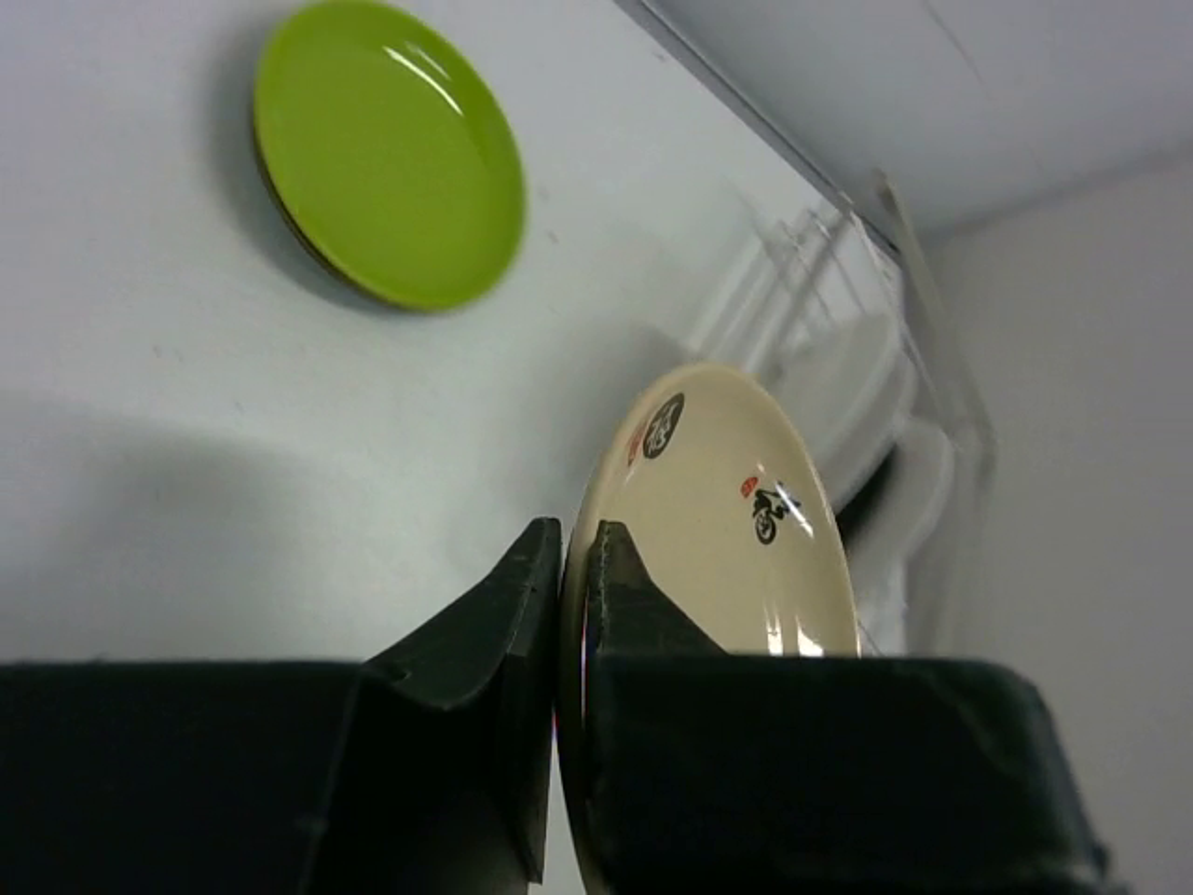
With the gripper camera fixed, should the white plate at pixel (914, 498) be shifted right or left to centre it horizontally?
Options: left | right
left
Quick one: in the image, is the tan plate at pixel (705, 474) right of the white plate at pixel (914, 498) or left of it?
Options: left | right
left
With fingers that open to 5 centimeters, is the white plate at pixel (914, 498) narrow enough for the gripper to close around it?
Options: Yes | No
Yes
Benchmarked against the tan plate at pixel (705, 474), is the white plate at pixel (914, 498) farther or closer from the viewer's standpoint?
Options: farther | closer
farther
